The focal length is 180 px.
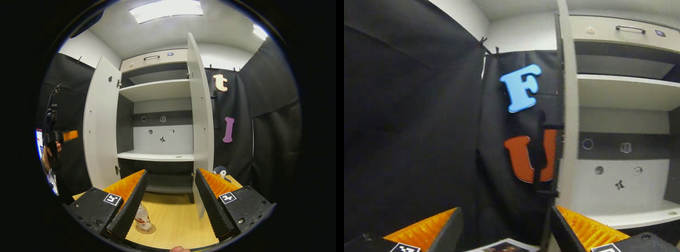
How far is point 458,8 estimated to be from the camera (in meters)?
1.239

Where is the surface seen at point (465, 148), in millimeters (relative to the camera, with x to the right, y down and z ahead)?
(-255, 137, 952)

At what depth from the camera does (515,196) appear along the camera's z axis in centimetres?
99.7

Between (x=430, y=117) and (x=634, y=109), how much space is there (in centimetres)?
86.9

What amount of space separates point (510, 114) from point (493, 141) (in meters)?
0.212

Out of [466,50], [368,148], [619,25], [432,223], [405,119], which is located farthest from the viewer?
[466,50]

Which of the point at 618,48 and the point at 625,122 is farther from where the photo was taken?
the point at 625,122

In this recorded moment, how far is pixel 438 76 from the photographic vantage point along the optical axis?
79.6cm

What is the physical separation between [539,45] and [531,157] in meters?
1.148

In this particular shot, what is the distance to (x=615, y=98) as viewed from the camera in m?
0.535

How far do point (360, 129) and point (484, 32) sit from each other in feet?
5.433

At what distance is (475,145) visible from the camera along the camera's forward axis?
1.022 metres

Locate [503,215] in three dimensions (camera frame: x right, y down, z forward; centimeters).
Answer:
(-5.0, 63.3, 100.5)

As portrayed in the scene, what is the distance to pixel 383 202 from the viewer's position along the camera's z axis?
537mm

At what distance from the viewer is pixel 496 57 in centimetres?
118.5

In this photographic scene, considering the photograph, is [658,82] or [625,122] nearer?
[658,82]

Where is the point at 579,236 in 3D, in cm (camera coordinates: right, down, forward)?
(4.3, 7.9, 8.9)

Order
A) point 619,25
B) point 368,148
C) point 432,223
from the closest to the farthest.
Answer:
1. point 432,223
2. point 619,25
3. point 368,148

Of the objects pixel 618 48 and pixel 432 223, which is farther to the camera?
pixel 618 48

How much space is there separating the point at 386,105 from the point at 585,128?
2.539 feet

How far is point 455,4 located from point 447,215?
1.733 m

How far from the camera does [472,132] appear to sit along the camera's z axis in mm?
1008

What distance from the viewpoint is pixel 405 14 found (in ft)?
1.739
